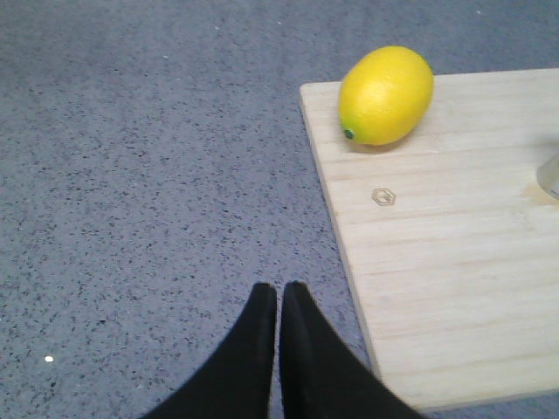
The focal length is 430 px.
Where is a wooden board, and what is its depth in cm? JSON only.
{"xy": [451, 249], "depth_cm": 29.9}
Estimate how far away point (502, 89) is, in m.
0.41
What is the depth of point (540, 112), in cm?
39.3
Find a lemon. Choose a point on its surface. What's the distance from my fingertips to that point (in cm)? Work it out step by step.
Where the fingertips would meet: pixel (278, 314), depth ~ 11.6 cm
Lemon: pixel (387, 91), depth ~ 31.4 cm
Forward = object depth - fingertip depth = 31.4 - 11.6 = 19.8 cm
Right of the fingertips ~ 7.8 cm
Down from the fingertips ~ -10.6 cm
Total distance = sqrt(forward**2 + right**2 + down**2) = sqrt(19.8**2 + 7.8**2 + (-10.6)**2) = 23.8 cm
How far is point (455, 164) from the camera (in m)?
0.35
